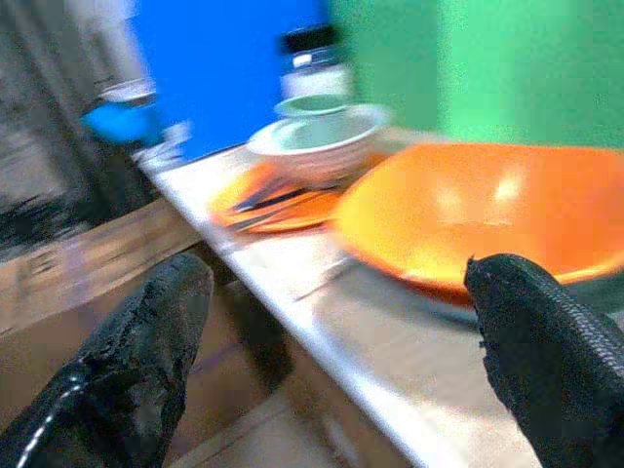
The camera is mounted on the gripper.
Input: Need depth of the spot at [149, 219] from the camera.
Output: From where the picture was taken, the spot at [149, 219] is about 87.4 centimeters away.
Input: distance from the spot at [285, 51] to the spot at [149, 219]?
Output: The real-world distance between the spot at [285, 51] and the spot at [149, 219] is approximately 50.4 centimeters.
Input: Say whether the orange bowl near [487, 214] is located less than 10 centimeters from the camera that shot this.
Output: No
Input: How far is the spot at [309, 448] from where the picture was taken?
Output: The distance between the camera and the spot at [309, 448] comes out to 82.6 centimeters.
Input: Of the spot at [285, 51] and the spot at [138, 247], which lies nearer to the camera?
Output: For the spot at [285, 51] versus the spot at [138, 247], closer to the camera is the spot at [285, 51].
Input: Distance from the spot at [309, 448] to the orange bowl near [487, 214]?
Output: The orange bowl near [487, 214] and the spot at [309, 448] are 72.2 centimeters apart.
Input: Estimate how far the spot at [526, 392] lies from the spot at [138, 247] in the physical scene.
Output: Measured point to point, the spot at [138, 247] and the spot at [526, 392] are 82.2 centimeters apart.
